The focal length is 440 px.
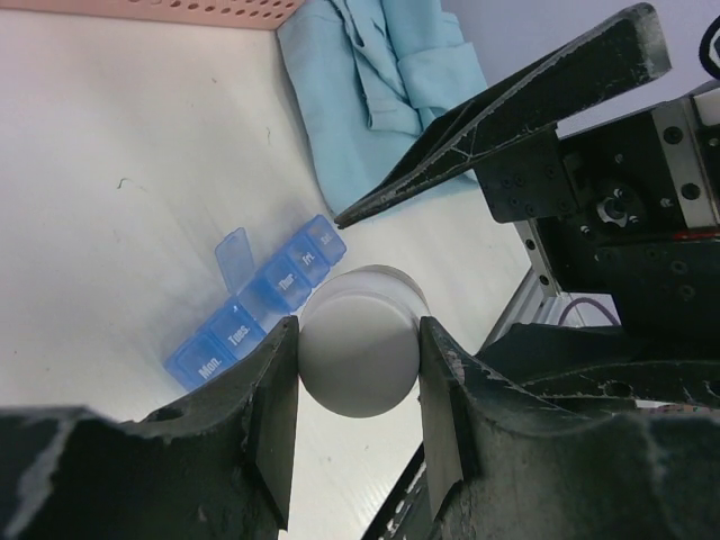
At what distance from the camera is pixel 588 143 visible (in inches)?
6.82

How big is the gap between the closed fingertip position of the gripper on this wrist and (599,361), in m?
0.098

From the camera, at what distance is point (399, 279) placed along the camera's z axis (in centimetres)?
15.8

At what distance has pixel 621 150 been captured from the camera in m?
0.165

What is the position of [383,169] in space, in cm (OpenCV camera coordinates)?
(1.7, -10.5, 46.4)

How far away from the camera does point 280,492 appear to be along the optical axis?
0.094 meters

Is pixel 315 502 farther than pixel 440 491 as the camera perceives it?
Yes

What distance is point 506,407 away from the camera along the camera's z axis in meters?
0.074

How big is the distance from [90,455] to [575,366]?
0.177m

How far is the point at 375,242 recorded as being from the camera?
1.425 feet

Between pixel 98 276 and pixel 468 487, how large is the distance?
253mm

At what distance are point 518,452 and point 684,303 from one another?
0.492 ft

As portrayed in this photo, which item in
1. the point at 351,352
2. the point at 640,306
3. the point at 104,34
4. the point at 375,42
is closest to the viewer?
the point at 351,352

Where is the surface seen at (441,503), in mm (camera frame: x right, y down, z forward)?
(15, 48, 89)

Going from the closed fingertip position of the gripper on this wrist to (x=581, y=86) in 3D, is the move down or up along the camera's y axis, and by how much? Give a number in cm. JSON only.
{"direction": "up", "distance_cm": 7.6}

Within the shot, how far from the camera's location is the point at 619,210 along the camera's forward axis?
0.176m

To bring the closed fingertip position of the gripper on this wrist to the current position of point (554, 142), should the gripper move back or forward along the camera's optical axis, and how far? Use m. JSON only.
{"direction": "forward", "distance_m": 0.023}

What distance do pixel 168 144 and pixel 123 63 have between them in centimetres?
6.1

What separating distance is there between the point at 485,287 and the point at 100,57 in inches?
18.03

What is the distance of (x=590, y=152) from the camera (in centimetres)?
17.5

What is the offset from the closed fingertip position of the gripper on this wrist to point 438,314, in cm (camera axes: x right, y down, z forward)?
(7.9, 3.0, 32.5)

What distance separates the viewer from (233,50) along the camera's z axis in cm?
37.1

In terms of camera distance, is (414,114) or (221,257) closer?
(221,257)

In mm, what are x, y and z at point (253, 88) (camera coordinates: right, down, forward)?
(-98, -156, 377)

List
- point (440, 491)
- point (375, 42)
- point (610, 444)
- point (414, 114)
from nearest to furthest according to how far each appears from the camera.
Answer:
point (610, 444) < point (440, 491) < point (375, 42) < point (414, 114)

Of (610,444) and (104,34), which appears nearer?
(610,444)

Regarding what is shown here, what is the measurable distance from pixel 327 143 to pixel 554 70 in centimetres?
27.8
